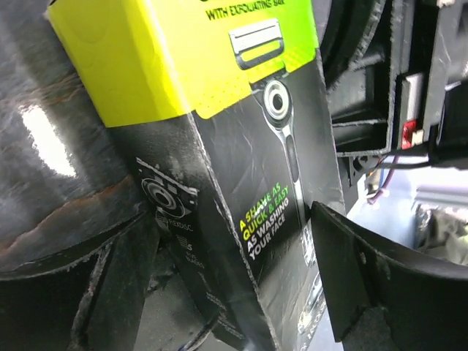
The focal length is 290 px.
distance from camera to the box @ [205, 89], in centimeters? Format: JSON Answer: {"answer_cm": 9.2}
